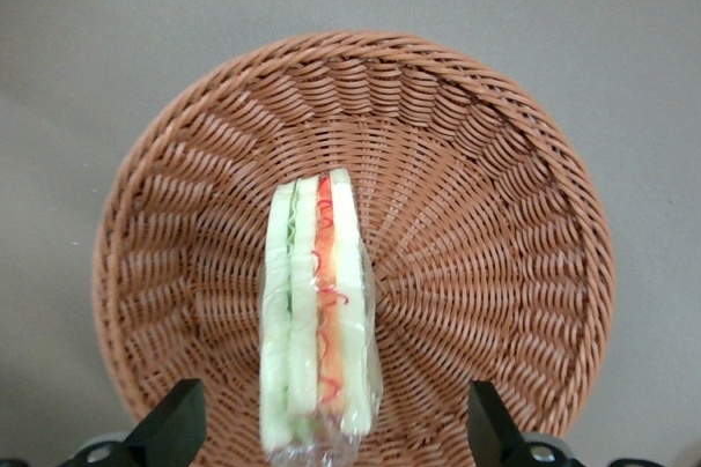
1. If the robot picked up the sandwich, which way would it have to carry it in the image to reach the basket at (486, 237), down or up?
up
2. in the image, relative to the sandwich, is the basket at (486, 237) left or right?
right
